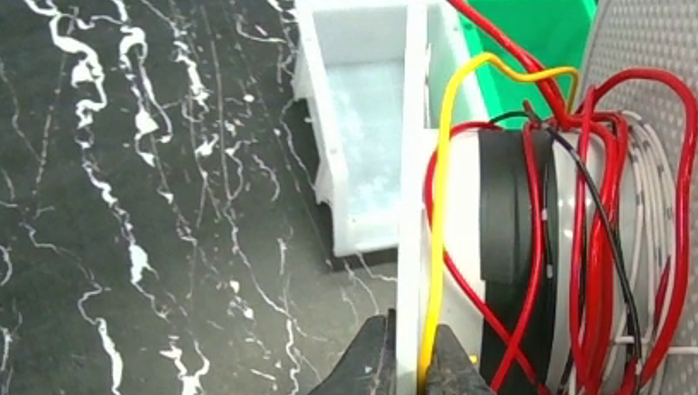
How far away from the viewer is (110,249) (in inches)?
21.00

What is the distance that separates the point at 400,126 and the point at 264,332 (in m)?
0.200

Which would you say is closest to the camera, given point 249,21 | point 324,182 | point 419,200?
point 419,200

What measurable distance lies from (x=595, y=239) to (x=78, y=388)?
0.419 meters

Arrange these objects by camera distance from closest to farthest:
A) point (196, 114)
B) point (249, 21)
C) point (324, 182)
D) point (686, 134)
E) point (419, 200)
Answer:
point (419, 200)
point (686, 134)
point (324, 182)
point (196, 114)
point (249, 21)

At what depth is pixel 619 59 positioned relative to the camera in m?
0.194

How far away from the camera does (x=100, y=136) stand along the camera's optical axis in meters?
0.567

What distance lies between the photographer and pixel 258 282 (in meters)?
0.538

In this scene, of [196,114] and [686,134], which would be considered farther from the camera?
[196,114]

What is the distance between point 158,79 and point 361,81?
0.158m

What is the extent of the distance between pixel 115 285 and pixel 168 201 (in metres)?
0.071

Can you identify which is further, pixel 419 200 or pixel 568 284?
pixel 568 284

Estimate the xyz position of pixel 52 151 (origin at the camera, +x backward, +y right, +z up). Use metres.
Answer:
(-0.557, -0.211, 0.032)

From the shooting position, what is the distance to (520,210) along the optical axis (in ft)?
0.564

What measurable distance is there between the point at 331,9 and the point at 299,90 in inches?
2.88

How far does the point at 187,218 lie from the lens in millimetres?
551

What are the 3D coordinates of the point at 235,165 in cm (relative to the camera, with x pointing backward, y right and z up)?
(-57.4, -8.4, 2.3)

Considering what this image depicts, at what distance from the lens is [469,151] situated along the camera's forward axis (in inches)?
7.19

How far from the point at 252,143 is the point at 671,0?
17.44 inches

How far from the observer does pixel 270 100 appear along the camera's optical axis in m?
0.600

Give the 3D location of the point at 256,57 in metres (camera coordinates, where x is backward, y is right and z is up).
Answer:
(-0.615, -0.072, 0.112)

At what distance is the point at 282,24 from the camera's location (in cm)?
63.1

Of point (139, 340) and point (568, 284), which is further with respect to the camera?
point (139, 340)
